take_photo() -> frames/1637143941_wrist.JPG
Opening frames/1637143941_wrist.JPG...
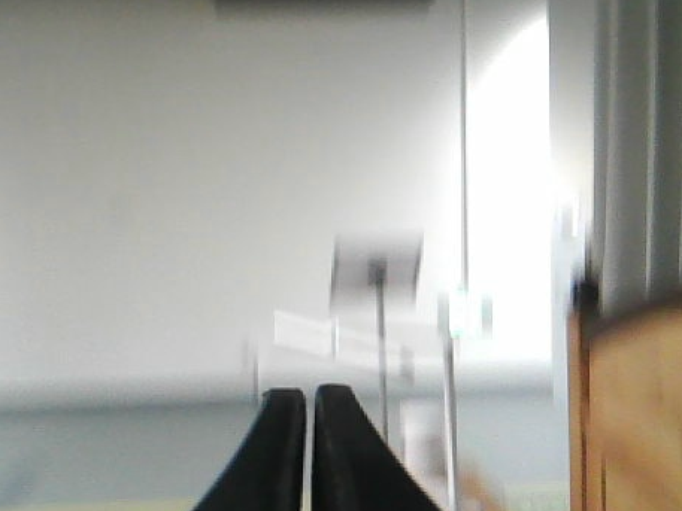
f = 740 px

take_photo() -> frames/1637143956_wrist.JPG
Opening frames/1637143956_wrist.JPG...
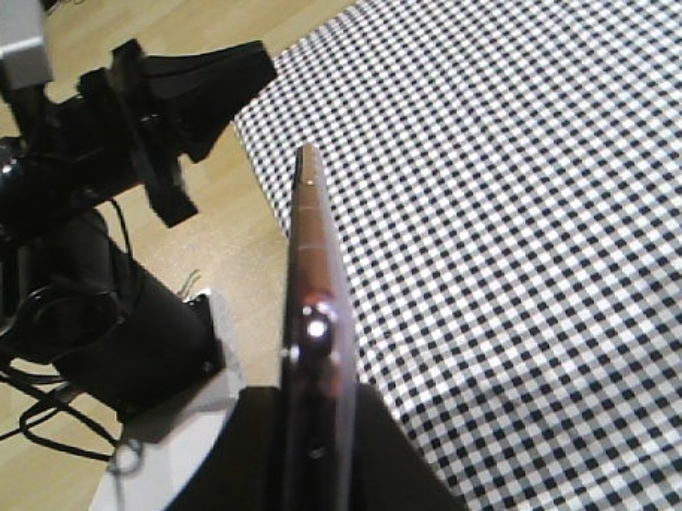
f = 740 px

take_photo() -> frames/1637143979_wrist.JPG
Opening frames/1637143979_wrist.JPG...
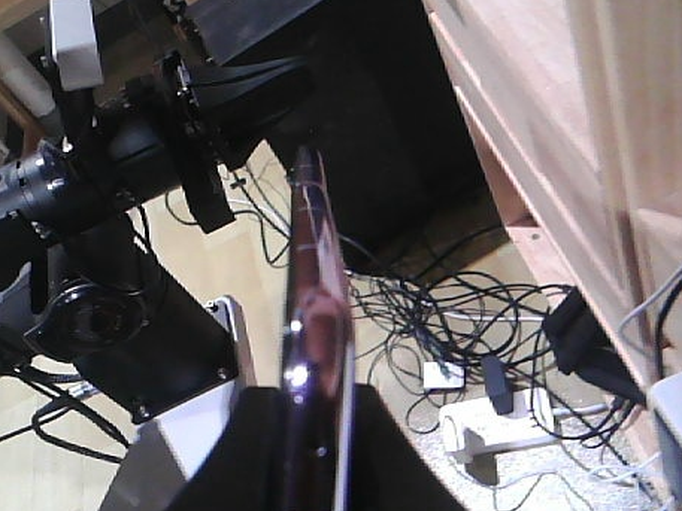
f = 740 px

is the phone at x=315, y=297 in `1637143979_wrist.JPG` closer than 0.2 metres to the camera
Yes.
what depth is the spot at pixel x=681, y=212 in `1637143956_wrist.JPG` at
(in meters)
0.79
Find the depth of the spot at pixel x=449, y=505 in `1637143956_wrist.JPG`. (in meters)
0.08
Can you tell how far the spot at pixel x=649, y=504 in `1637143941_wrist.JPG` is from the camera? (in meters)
1.26
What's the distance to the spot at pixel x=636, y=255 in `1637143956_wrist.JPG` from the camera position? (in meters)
0.78
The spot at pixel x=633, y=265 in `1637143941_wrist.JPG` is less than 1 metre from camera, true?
No.
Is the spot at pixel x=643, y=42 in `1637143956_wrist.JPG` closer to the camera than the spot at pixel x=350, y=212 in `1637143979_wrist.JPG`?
Yes.
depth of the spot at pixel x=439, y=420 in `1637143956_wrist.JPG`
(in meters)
0.77
